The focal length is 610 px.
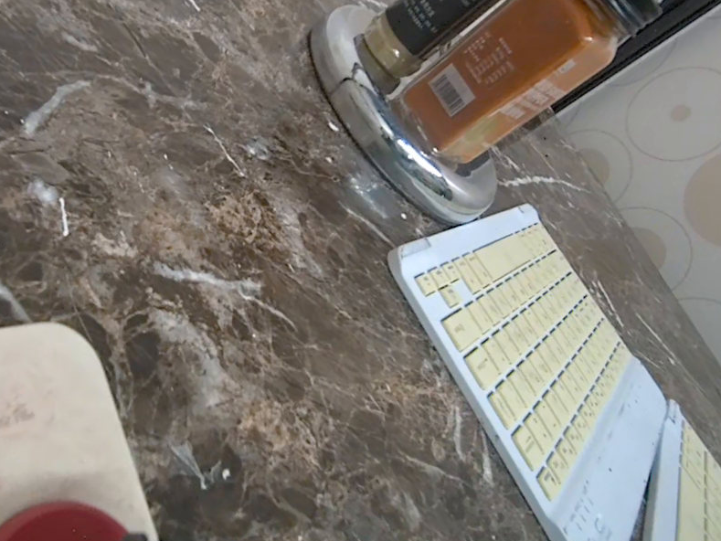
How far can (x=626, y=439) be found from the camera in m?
0.405

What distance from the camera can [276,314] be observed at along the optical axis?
0.716 feet

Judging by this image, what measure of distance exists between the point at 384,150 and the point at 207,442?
8.34 inches

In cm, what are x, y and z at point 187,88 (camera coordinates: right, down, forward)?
(-7.0, -7.0, 24.2)

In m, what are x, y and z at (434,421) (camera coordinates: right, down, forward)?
(0.024, 0.054, 0.268)

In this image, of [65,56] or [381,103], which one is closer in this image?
[65,56]

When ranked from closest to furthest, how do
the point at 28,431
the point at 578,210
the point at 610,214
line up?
the point at 28,431
the point at 578,210
the point at 610,214

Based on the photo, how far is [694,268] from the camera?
0.836m

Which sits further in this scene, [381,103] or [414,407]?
[381,103]

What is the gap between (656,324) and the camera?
2.108 ft

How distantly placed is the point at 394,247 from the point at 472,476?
0.327ft

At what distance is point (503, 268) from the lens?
1.323 ft

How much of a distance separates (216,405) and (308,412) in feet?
0.130

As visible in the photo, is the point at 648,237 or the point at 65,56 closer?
the point at 65,56

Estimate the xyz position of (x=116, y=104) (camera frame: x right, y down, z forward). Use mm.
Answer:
(-84, -55, 200)

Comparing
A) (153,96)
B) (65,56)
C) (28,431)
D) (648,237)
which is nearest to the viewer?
(28,431)

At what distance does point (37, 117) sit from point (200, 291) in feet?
0.239

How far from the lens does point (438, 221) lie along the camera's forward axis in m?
0.374

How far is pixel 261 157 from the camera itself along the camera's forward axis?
26.4cm

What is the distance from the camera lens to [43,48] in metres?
0.183

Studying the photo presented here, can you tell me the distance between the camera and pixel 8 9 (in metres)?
0.178

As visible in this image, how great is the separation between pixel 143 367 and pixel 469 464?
0.155 metres

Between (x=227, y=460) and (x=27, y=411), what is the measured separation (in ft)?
0.265
